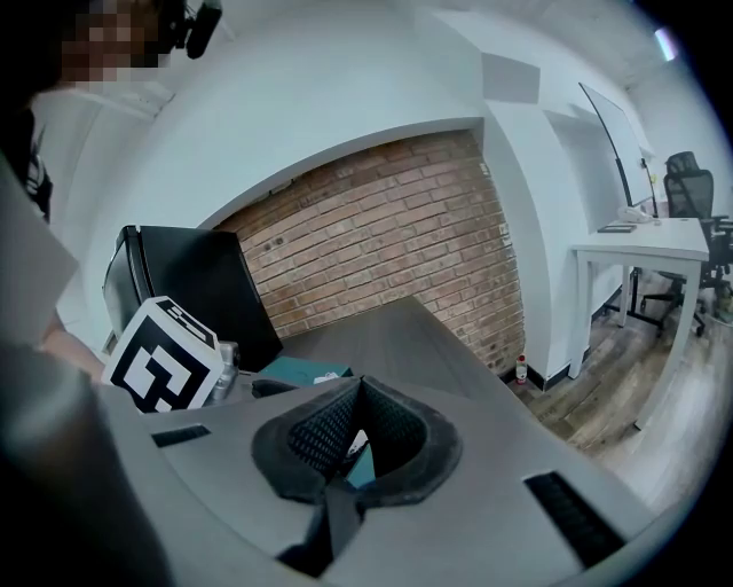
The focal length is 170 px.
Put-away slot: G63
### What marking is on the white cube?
Black-and-white square marker pattern

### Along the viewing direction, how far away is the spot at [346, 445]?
About 7.8 centimetres

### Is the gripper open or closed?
The gripper is partly open, with a gap between its fingers.

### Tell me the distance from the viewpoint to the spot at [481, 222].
About 69.1 centimetres

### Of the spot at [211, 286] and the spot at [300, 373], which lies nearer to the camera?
The spot at [300, 373]

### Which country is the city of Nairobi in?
Nairobi is in Kenya.

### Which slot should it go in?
It should go in slot G63.

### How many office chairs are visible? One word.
One

